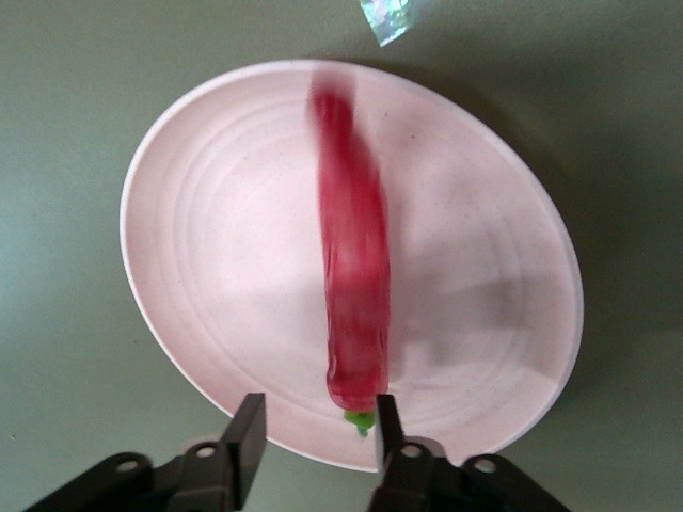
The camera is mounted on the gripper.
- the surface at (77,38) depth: 17.4 centimetres
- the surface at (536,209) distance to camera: 12.9 centimetres
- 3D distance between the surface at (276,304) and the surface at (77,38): 14.4 centimetres
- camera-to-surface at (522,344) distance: 16.4 centimetres
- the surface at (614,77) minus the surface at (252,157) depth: -4.0 centimetres
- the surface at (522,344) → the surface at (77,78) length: 22.4 centimetres
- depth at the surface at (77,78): 18.4 centimetres
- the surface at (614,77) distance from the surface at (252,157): 12.8 centimetres
